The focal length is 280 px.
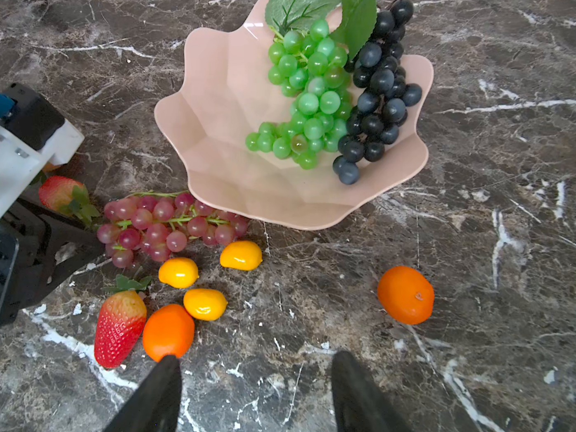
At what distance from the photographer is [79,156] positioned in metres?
0.31

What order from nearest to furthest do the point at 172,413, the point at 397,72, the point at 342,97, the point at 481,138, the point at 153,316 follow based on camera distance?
the point at 172,413 < the point at 153,316 < the point at 397,72 < the point at 342,97 < the point at 481,138

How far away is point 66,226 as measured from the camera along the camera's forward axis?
20.7cm

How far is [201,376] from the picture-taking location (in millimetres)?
237

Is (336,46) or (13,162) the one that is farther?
(336,46)

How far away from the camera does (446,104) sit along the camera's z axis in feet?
1.10

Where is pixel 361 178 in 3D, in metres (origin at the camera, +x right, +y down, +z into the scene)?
(0.065, -0.032, 0.259)

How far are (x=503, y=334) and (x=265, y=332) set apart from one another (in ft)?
0.66

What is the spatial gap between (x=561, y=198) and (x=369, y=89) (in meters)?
0.21

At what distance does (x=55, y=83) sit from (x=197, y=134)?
0.826ft

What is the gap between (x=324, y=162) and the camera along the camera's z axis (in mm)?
287

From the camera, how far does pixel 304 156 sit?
0.27m

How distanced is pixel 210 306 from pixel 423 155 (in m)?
0.21

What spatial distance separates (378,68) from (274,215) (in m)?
0.15

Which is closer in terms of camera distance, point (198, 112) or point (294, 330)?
point (294, 330)

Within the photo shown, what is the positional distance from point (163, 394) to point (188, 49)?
11.69 inches

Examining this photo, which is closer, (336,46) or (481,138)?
(336,46)

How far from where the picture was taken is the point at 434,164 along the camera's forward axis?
1.012 ft

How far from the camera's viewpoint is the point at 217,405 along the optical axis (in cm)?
23.1

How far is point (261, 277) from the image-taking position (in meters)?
0.27

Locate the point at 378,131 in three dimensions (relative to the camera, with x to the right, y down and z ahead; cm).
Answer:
(7.6, -6.9, 24.9)

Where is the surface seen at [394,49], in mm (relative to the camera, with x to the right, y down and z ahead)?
(90, -136, 250)

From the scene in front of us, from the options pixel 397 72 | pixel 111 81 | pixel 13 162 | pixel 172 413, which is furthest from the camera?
pixel 111 81
